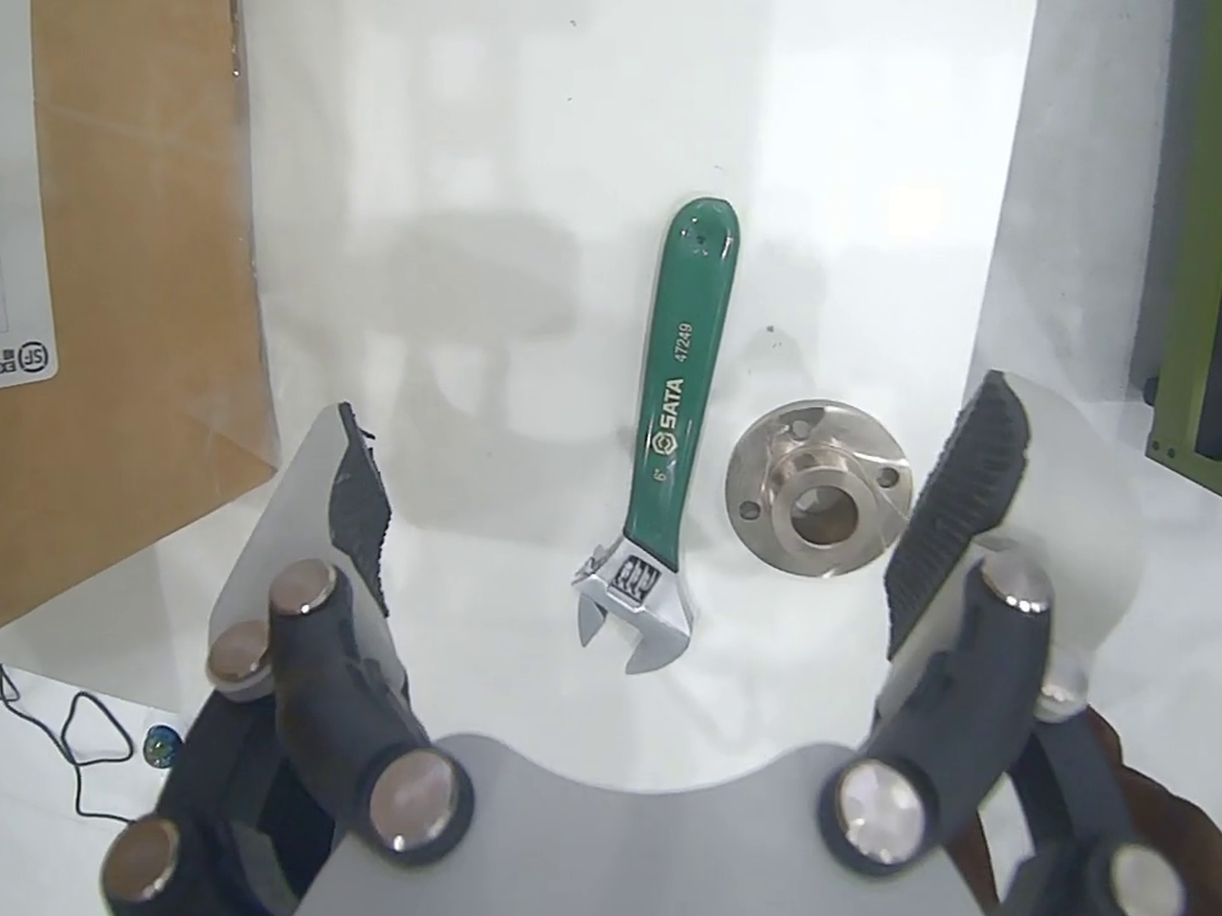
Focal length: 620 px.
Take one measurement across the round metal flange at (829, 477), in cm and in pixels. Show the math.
True size ≈ 5.6 cm
Edges: (753, 553), (881, 426)
Apparent size = sqrt((881 - 753)^2 + (553 - 426)^2) = 180 px
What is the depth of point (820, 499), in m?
0.174
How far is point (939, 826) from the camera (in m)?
0.059
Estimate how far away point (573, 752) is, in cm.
23.1
